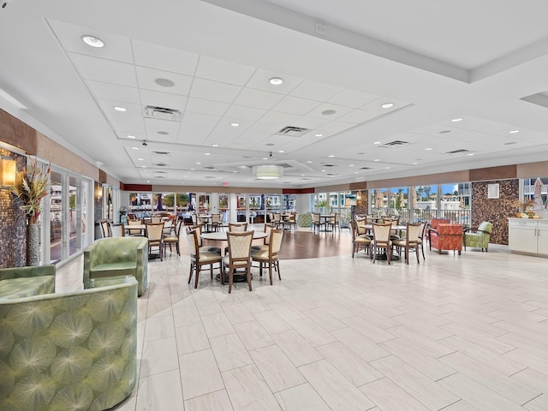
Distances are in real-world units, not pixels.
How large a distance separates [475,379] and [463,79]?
9.49 ft

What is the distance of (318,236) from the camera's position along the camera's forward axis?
40.4 ft

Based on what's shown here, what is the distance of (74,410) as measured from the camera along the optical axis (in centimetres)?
180

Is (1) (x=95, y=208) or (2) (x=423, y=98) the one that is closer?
(2) (x=423, y=98)

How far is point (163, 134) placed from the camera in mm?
5938

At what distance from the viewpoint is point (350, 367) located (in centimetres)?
242

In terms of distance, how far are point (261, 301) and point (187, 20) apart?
11.0 feet

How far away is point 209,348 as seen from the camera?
2.73 m

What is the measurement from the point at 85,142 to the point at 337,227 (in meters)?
13.4

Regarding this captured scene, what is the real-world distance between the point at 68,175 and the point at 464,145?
9467 mm

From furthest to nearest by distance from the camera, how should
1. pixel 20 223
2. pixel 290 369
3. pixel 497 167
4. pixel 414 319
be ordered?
1. pixel 497 167
2. pixel 20 223
3. pixel 414 319
4. pixel 290 369

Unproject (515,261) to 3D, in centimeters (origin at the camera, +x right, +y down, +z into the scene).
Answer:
(585, 136, 698)

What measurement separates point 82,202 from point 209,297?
5.98 meters

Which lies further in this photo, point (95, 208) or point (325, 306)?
point (95, 208)

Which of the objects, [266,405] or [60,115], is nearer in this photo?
[266,405]

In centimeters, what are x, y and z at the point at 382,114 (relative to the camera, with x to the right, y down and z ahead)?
(172, -145, 459)

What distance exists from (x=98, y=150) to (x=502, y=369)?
8.53m

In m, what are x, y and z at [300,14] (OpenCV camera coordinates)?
(0.20, -1.49, 2.25)

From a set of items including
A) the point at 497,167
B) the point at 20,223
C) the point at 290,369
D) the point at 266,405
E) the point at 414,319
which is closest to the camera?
the point at 266,405

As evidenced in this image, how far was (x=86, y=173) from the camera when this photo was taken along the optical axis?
7824 mm

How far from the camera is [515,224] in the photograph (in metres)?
8.13

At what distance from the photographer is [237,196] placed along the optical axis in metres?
19.1

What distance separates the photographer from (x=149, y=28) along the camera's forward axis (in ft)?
7.25
